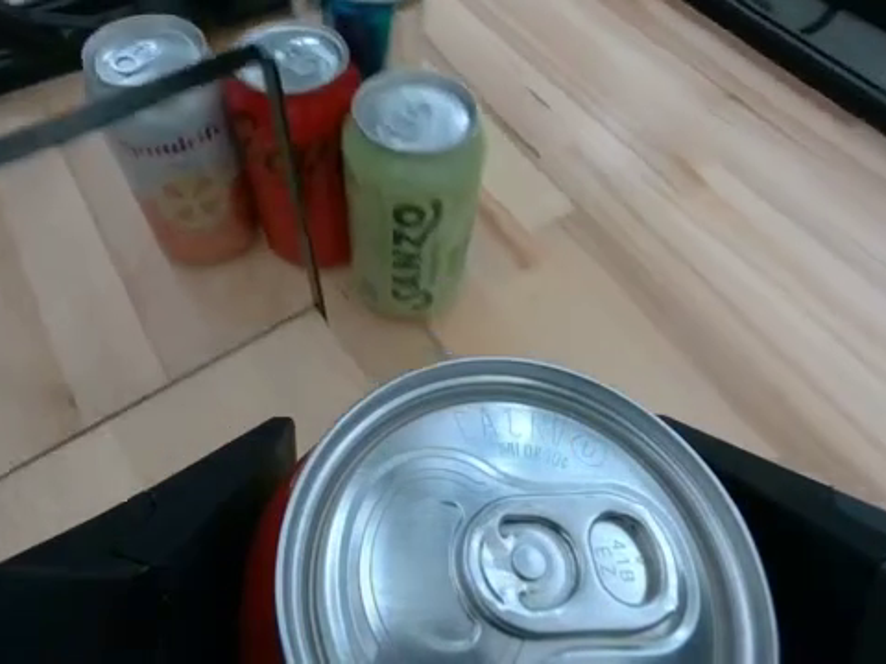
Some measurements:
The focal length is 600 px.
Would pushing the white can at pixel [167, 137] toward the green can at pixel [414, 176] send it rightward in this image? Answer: yes
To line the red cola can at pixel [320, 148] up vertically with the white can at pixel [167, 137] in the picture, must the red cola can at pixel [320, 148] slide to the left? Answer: yes
